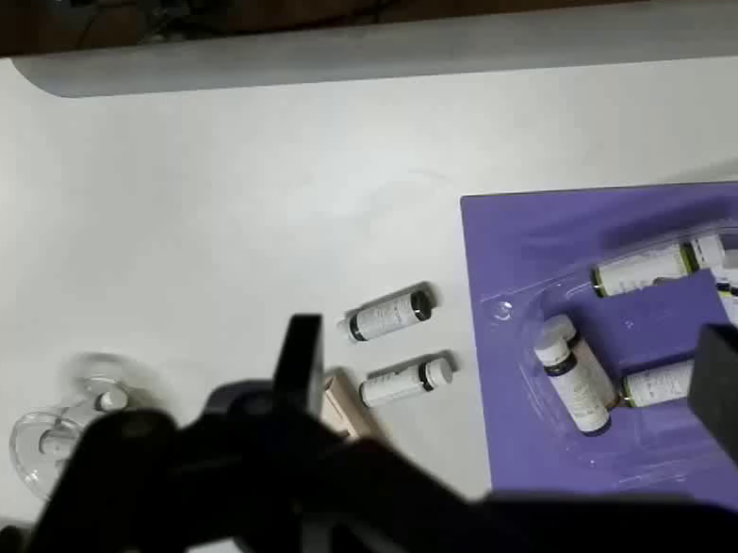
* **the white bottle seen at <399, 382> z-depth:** 565 millimeters
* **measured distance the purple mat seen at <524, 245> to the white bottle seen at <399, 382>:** 154 millimeters
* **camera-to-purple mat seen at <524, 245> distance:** 503 millimeters
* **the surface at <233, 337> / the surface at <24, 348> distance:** 246 millimeters
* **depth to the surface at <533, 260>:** 506 millimeters
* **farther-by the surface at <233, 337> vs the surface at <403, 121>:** 133 millimeters
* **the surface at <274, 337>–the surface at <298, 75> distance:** 229 millimeters
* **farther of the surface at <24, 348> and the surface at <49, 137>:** the surface at <24, 348>
